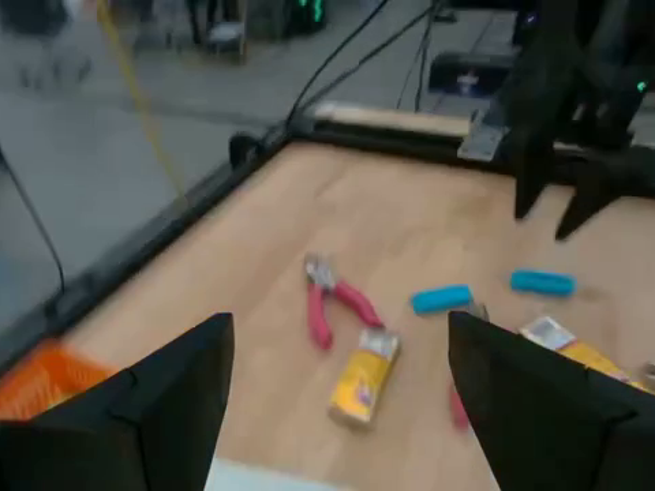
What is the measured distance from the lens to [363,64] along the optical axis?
3907 mm

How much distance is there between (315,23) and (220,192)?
4651mm

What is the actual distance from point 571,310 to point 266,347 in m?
0.30

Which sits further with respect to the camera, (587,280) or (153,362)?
(587,280)

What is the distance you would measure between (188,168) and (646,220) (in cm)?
238.3

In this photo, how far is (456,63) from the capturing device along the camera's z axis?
10.136ft

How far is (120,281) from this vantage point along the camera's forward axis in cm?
48.8

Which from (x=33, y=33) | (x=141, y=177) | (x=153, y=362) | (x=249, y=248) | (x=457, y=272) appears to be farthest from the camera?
(x=33, y=33)

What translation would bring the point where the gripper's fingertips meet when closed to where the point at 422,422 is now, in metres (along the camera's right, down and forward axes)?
(0.072, 0.120, 0.245)

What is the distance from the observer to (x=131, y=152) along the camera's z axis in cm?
279.1

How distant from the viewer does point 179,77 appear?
3.98 m

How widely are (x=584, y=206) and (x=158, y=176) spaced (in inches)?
96.67

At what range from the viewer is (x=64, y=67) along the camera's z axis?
428.3 centimetres

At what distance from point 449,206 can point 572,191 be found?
168 mm

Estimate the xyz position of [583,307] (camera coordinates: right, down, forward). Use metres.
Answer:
(0.248, 0.061, 0.445)

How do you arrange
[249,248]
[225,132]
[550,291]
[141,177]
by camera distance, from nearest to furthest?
[550,291] < [249,248] < [141,177] < [225,132]

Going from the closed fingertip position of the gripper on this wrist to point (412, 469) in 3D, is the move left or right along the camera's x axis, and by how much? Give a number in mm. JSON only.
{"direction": "right", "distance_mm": 59}

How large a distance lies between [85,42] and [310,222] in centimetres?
489.9

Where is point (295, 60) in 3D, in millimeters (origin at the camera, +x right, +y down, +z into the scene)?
(-306, -1735, 4143)

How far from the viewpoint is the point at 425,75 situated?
11.209ft

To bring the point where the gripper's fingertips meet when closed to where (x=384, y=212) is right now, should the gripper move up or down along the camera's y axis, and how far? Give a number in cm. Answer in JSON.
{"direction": "up", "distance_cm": 6.4}

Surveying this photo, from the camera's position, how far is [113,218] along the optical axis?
2.17m

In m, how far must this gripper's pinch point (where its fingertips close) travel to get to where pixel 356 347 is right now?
0.32

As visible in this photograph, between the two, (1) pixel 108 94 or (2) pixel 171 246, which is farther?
(1) pixel 108 94

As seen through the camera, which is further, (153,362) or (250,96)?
(250,96)

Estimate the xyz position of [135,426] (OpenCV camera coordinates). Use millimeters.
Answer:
(-25, 24, 56)

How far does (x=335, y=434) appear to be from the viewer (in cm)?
34.8
